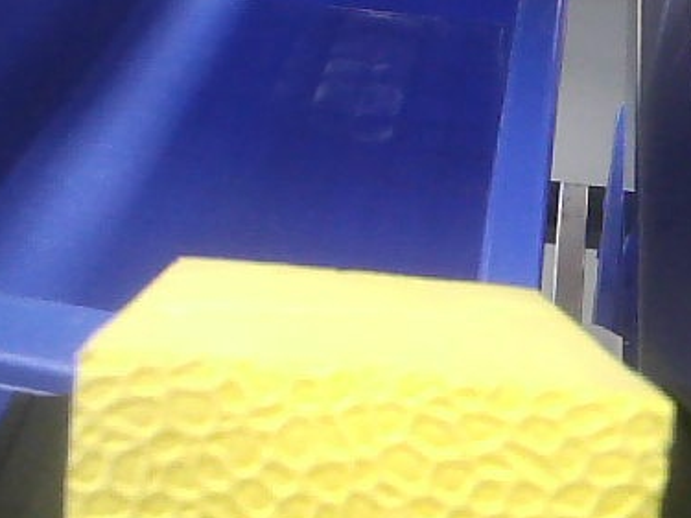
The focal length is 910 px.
[request] Relative to the camera, is point [251, 469] farther off than point [393, 159]? Format: JSON
[reply] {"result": false}
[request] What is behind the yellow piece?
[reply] A blue tray-like surface with raised edges is behind the yellow piece.
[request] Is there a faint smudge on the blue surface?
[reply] Yes, a pale smudge near the top.
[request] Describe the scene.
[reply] A yellow block-like piece with a dimpled, pebbly front and a smooth top fills the bottom of the view. Behind it is a smooth, shiny blue surface with raised edges, like a tray or bin. Some grey and dark items show along the right side.
[request] Which is nearer to the camera, would you say: point [152, 426] or point [128, 292]? Format: JSON
[reply] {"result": "point [152, 426]"}
